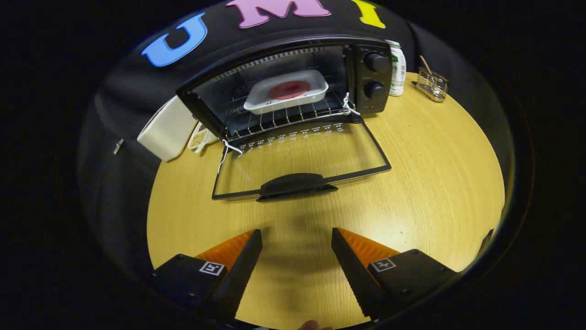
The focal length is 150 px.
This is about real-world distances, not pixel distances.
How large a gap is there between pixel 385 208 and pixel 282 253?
0.174 metres

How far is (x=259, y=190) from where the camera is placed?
214 millimetres

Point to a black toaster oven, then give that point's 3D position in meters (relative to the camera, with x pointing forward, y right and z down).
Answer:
(373, 75), at (0.162, 0.117, -0.167)

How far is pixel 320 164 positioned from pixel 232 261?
0.202m

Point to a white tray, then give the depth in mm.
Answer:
(261, 98), 241 mm

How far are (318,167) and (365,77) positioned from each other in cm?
18.7

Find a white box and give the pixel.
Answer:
[167,128]

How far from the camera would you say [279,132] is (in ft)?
0.963

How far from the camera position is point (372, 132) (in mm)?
250

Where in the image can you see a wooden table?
(435, 183)

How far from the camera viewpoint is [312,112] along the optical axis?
0.237 m

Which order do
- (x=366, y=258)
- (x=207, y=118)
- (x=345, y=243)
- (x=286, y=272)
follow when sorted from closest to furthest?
1. (x=366, y=258)
2. (x=345, y=243)
3. (x=286, y=272)
4. (x=207, y=118)

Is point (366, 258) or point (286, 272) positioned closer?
point (366, 258)

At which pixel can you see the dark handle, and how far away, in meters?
(295,185), 0.201 meters

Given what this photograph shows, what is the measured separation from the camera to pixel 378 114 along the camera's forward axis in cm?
26.8

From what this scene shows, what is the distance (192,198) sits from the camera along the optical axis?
0.919 ft

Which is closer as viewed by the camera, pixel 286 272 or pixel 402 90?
pixel 286 272

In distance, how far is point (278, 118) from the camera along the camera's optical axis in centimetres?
25.0

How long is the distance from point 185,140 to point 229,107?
21.0cm

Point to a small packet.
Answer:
(199,137)

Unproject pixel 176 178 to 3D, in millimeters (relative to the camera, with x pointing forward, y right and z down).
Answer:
(321, -336, 26)

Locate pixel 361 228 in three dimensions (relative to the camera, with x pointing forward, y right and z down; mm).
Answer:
(189, 94, 95)

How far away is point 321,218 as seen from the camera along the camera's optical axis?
0.684ft
